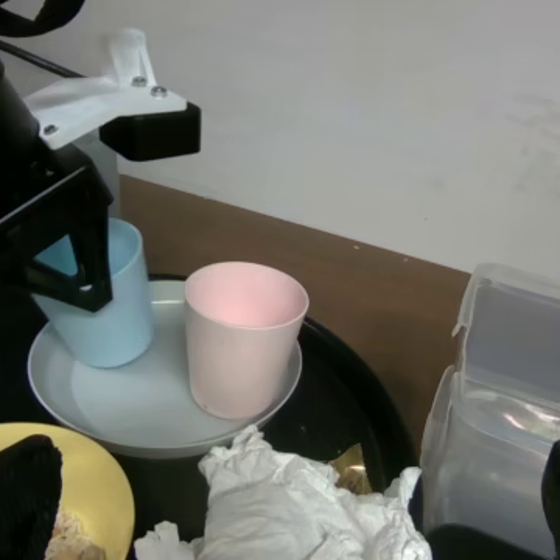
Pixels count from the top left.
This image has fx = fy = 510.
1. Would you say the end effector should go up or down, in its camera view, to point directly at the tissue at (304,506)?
down
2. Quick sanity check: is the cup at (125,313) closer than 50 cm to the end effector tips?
yes
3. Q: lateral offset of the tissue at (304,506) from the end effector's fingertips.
0.2 cm to the right
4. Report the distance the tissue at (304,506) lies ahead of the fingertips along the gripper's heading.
10.3 cm
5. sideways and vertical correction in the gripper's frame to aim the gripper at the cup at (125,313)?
11.0 cm to the left and 8.0 cm down
